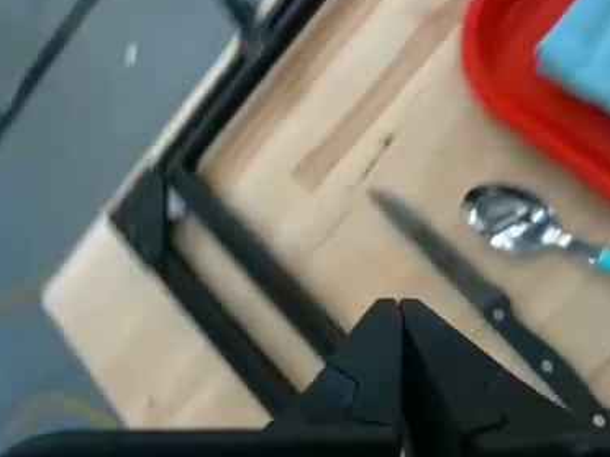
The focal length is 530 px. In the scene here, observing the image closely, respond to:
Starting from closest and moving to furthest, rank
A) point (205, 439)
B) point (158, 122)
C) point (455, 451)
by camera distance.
point (205, 439), point (455, 451), point (158, 122)

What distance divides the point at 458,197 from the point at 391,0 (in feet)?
0.494

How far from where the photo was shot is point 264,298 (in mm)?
380

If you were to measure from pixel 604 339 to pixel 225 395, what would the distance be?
0.834 ft

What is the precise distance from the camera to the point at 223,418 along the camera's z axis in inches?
15.17

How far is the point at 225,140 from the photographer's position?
419 mm

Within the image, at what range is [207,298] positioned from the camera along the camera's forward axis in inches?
15.47

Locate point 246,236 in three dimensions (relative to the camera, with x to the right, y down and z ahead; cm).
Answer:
(-4.1, 0.6, 39.3)

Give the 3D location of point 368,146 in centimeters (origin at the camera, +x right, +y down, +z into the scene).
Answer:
(4.5, -5.7, 36.8)

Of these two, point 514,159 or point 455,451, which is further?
point 514,159

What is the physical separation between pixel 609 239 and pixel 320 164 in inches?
7.69

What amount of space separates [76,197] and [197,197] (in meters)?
1.405

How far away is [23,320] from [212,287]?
1560 millimetres

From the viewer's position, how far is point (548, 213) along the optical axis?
0.307 metres

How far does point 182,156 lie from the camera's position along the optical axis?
41.8cm

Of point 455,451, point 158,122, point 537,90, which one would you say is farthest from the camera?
point 158,122

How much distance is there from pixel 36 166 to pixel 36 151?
4.8 centimetres

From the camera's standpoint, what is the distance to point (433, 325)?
8.9 centimetres

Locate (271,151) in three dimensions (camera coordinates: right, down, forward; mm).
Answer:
(-24, -57, 401)

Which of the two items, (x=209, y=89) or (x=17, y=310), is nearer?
(x=209, y=89)

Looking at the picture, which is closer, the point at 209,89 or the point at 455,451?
the point at 455,451

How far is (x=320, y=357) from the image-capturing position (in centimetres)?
35.6

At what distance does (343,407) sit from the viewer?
6.3 cm
